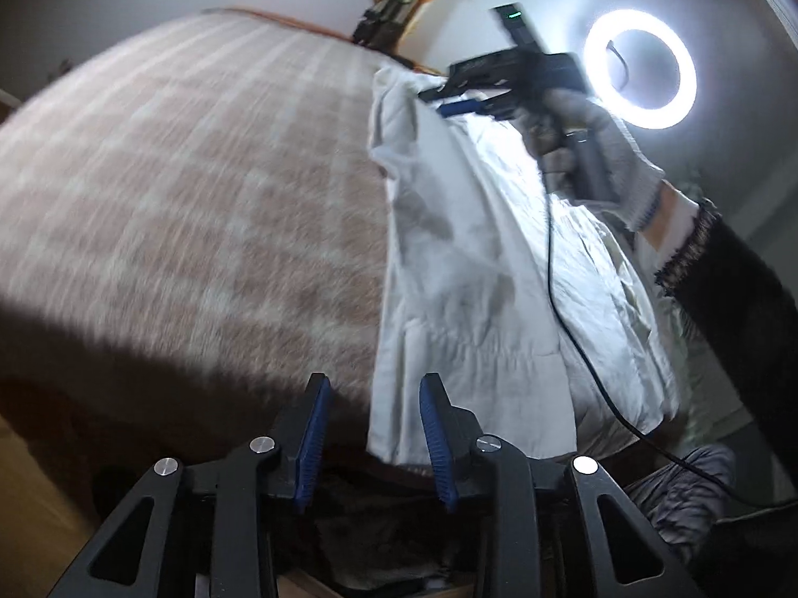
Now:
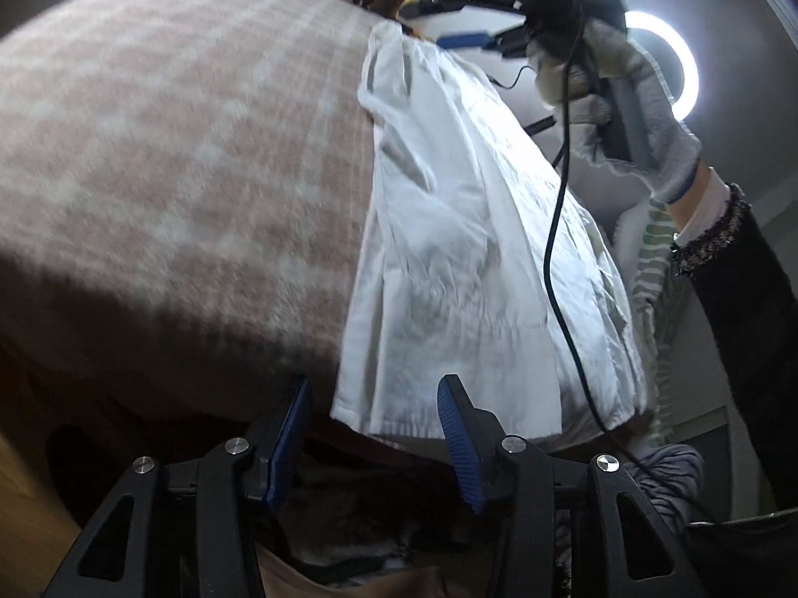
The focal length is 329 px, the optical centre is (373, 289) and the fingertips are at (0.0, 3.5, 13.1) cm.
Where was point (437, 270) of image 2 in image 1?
[451, 315]
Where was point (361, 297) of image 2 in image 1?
[385, 348]
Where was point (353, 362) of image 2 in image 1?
[382, 405]
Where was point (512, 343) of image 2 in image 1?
[528, 372]
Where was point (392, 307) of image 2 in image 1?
[413, 354]
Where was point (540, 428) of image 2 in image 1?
[556, 449]
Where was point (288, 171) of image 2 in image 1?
[312, 235]
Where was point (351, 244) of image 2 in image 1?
[373, 299]
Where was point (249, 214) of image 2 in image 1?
[282, 281]
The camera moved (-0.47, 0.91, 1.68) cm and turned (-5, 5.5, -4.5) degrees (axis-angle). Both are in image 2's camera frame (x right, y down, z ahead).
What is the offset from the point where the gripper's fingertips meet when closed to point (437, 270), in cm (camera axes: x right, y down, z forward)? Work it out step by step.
Same point in image 1: (451, 315)
Lens distortion: too large to triangulate
Estimated depth ≈ 15.2 cm
Right of the camera = (x − centre x) × depth ÷ focal length = (437 − 373) × 15.2 ÷ 329 = 3.0 cm
Down from the camera = (y − centre y) × depth ÷ focal length = (270 − 289) × 15.2 ÷ 329 = -0.9 cm
From the fingertips = (right, down, depth) − fingertips = (3.0, -0.9, 15.2) − (0.0, 3.5, 13.1) = (3.0, -4.4, 2.1) cm
Between the fingers? no
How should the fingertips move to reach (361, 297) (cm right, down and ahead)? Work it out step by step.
Same point in image 1: (385, 348)
Lens distortion: small
Without the rotation = (385, 348) rotated by (5, -5.5, 4.5) degrees = (350, 318)
Shift in y = 318 − 297 = 21 px
Pixels from centre = 318 − 289 = 29 px
Depth = (focal length × move down − pixels from centre × move ahead) ÷ shift = (329 × 0.91 − 29 × 1.68) ÷ 21 = (299.39 − 48.72) ÷ 21 = 250.67 ÷ 21 = 11.9 cm
Right of the camera = (x − centre x) × depth ÷ focal length = (361 − 373) × 11.9 ÷ 329 = -0.4 cm
Down from the camera = (y − centre y) × depth ÷ focal length = (297 − 289) × 11.9 ÷ 329 = 0.3 cm
From the fingertips = (right, down, depth) − fingertips = (-0.4, 0.3, 11.9) − (0.0, 3.5, 13.1) = (-0.4, -3.2, -1.2) cm
Between the fingers? no
